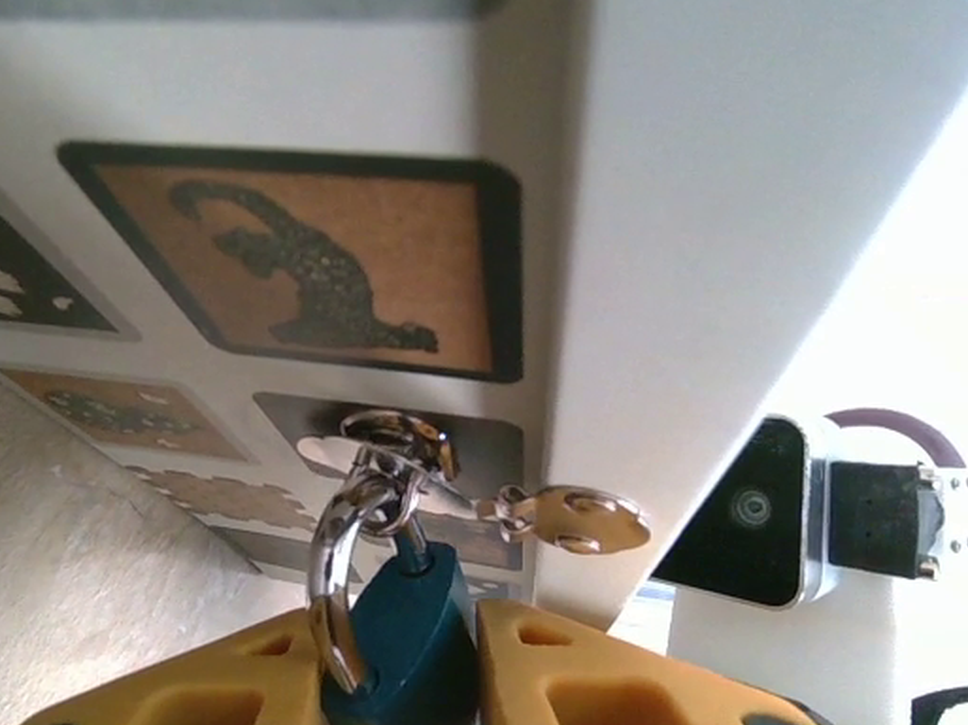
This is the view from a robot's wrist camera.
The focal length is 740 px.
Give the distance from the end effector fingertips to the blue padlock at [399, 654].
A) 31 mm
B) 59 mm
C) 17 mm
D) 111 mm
C) 17 mm

